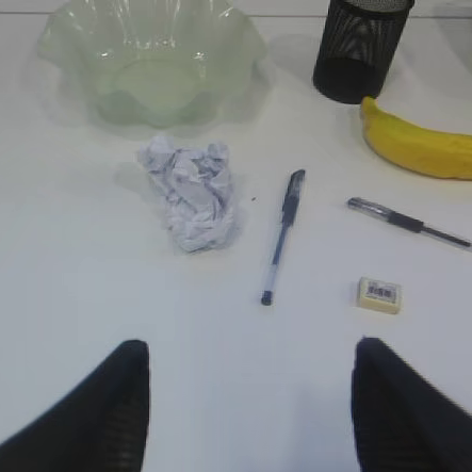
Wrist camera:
**Question:** Which is closest to the gripper fingers — the banana or the eraser?
**Answer:** the eraser

